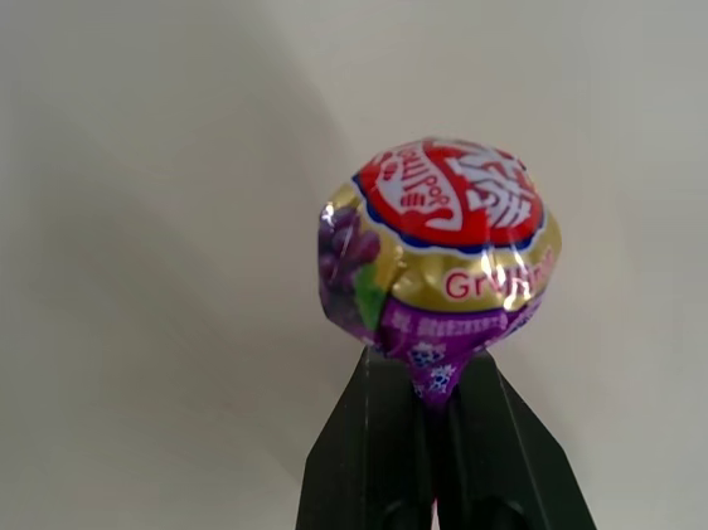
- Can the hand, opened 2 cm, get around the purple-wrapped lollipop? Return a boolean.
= false
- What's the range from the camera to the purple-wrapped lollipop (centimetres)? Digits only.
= 6.0
